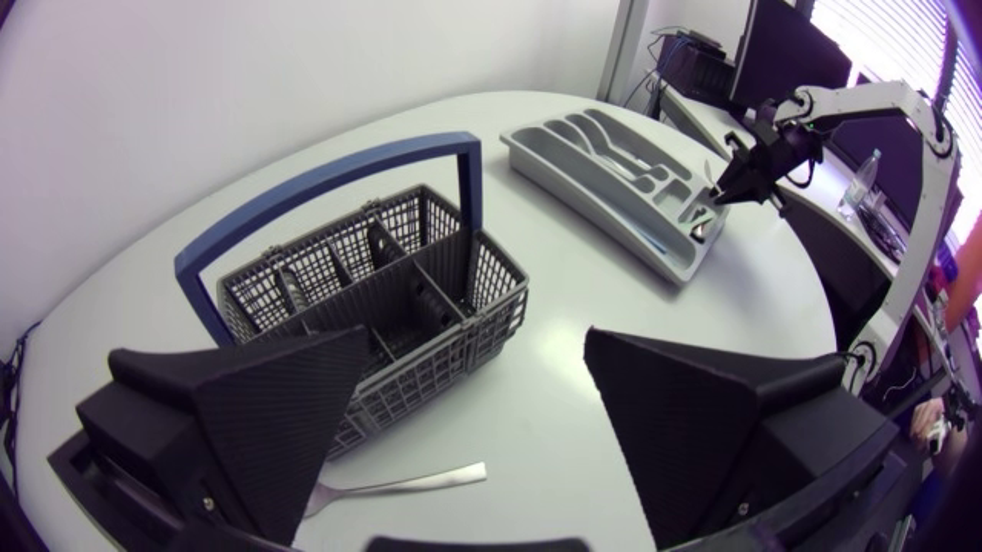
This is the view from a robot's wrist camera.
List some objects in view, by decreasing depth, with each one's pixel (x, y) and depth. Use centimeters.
gray cutlery tray: [603, 169], 50.7 cm
gray dishwasher cutlery basket: [436, 298], 26.8 cm
silver metal fork: [321, 496], 21.8 cm

